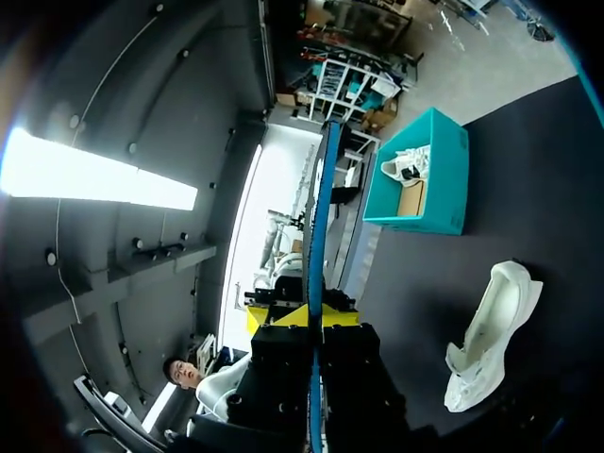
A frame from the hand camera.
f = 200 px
lens-to-spot at (x=264, y=210) distance: 4.63 meters
the spot at (x=443, y=288) z distance from camera: 0.41 meters
the spot at (x=337, y=205) distance to camera: 1.94 meters
distance from camera to the spot at (x=363, y=78): 2.54 meters
nearer item, the spot at (x=235, y=200) vs the spot at (x=427, y=226): the spot at (x=427, y=226)
sensor-to-spot at (x=234, y=308) distance: 2.06 meters
